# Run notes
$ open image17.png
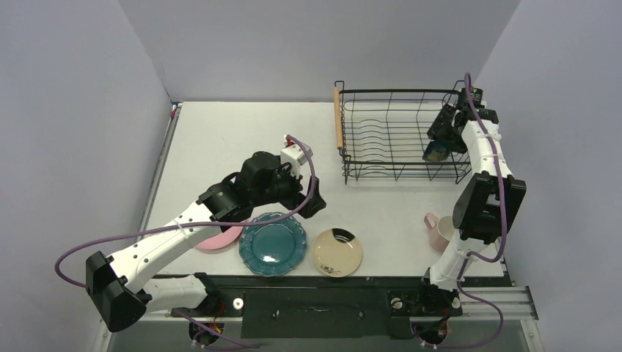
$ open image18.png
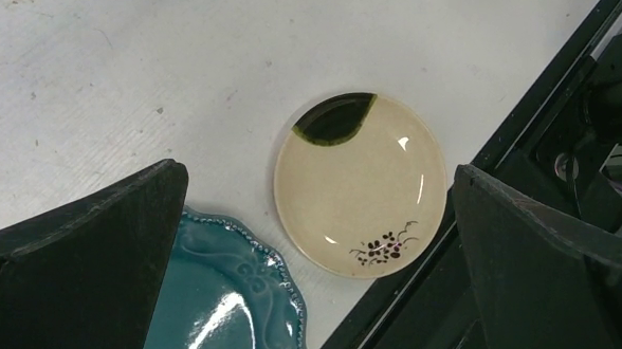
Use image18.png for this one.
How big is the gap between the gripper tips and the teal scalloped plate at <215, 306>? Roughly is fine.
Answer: 24 cm
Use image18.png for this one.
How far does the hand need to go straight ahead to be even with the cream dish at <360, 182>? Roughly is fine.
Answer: 12 cm
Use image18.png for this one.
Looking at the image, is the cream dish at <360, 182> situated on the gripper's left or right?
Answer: right
